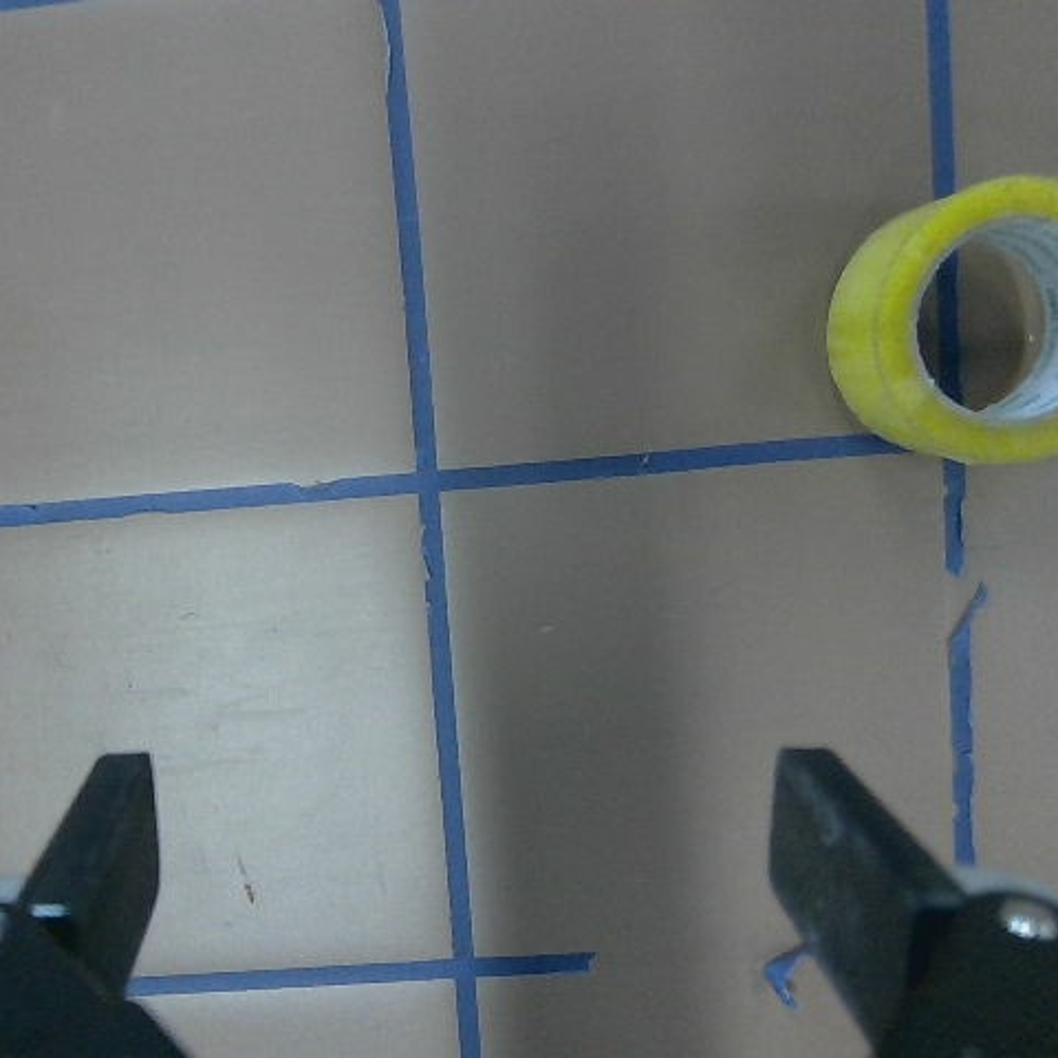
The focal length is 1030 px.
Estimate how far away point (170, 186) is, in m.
0.473
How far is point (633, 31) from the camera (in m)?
0.457
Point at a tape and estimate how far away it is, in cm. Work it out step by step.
Pixel: (1019, 214)
Edges: (951, 197), (951, 457)
Apparent size = 457 - 197 = 260 px
Physical size ≈ 10.4 cm
Depth = focal length * physical size / apparent size = 1030 * 10.4 / 260 = 41.2 cm
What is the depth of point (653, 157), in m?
0.461
